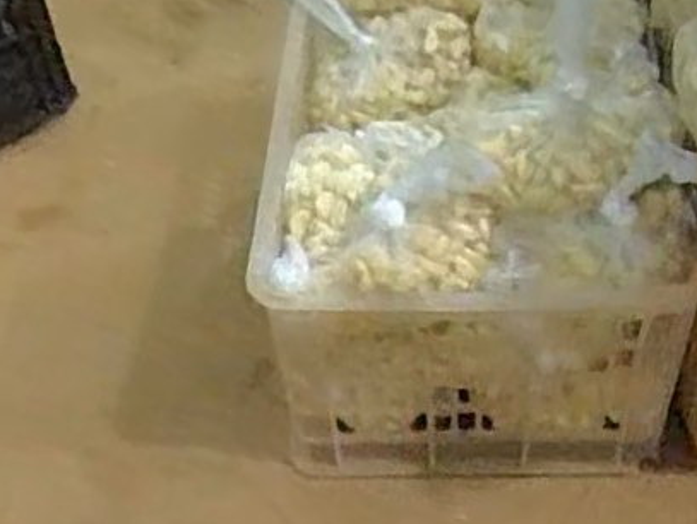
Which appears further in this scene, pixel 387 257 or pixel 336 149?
pixel 336 149

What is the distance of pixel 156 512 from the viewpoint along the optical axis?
853mm

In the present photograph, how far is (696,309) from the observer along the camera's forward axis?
2.296ft

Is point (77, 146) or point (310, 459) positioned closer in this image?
point (310, 459)

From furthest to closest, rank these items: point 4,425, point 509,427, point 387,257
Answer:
point 4,425, point 509,427, point 387,257

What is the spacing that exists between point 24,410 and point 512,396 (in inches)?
18.28

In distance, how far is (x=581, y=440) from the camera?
2.751 feet

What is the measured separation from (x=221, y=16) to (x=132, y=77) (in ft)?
0.52

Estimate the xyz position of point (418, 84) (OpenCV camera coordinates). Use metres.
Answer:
(0.066, -0.164, 0.932)

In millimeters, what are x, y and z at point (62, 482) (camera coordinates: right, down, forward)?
(-244, 189, 887)

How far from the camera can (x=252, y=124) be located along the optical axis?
1200 millimetres

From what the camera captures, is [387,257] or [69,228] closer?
[387,257]

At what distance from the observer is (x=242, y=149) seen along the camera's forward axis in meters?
1.17

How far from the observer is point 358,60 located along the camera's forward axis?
95.3cm

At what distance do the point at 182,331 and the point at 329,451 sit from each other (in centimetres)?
23.0

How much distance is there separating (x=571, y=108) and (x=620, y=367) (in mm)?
208

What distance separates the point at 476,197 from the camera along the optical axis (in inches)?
28.29

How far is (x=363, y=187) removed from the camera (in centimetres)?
79.8

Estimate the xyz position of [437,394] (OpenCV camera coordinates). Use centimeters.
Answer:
(7.2, 10.6, 80.6)

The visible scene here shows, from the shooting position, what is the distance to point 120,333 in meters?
1.03

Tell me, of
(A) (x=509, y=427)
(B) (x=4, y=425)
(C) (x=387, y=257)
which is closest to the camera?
(C) (x=387, y=257)

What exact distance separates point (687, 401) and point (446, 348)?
20.8cm

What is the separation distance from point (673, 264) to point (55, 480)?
1.803ft
